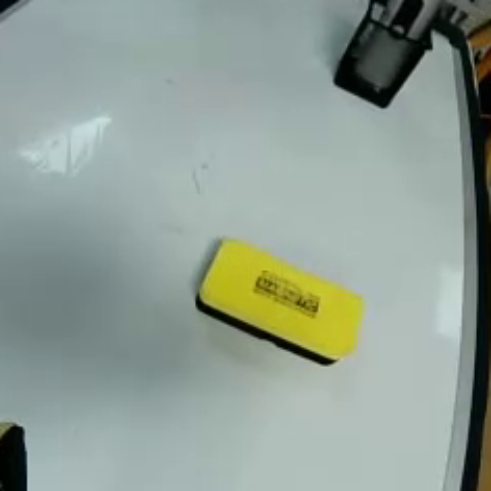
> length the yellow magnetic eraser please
In the real world, the longest dimension of the yellow magnetic eraser is about 4.4 in.
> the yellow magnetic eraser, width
To grasp the yellow magnetic eraser, the gripper must open about 2.0 in.
